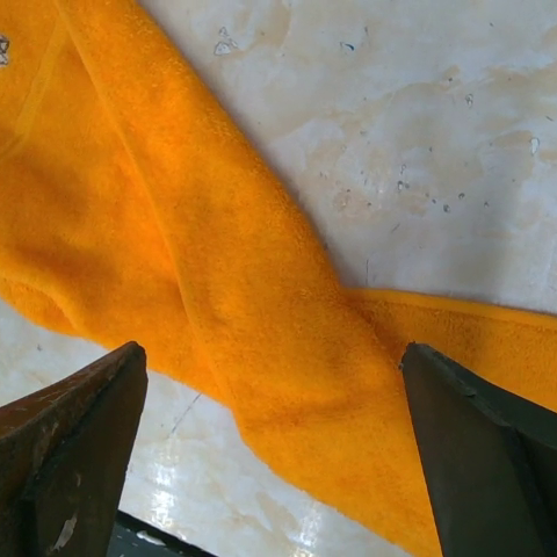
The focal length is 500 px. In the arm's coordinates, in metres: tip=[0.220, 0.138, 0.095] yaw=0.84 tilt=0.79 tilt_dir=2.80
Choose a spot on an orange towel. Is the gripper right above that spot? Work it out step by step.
Orange towel: at (125, 221)
Spot straight below the gripper: (338, 307)
Offset right in the picture ~ -0.113 m
Offset up in the picture ~ 0.034 m
Picture right, in the arm's axes = (cos(yaw), sin(yaw)) = (cos(0.84), sin(0.84)) = (0.667, 0.745)
Picture up, in the arm's axes = (-sin(yaw), cos(yaw)) = (-0.745, 0.667)
Move = offset right * picture right + offset up * picture up = -0.113 * (0.667, 0.745) + 0.034 * (-0.745, 0.667) = (-0.101, -0.062) m
New position = tip + move = (0.220, 0.138) + (-0.101, -0.062) = (0.119, 0.076) m
Distance to move = sqrt((-0.101)**2 + (-0.062)**2) = 0.119 m
Lined up (within 0.02 m)? 0.119 >= 0.02, so no
